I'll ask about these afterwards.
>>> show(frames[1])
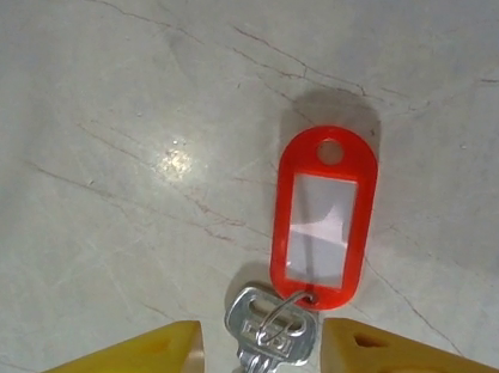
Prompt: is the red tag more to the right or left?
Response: right

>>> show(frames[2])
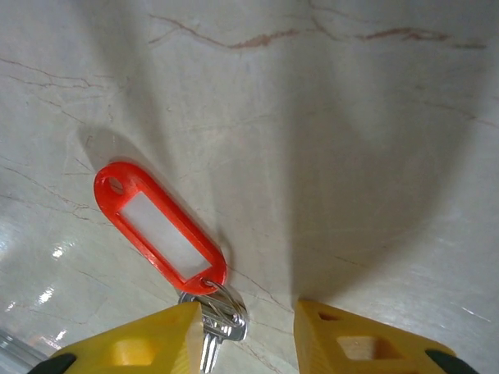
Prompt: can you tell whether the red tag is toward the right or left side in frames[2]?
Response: left

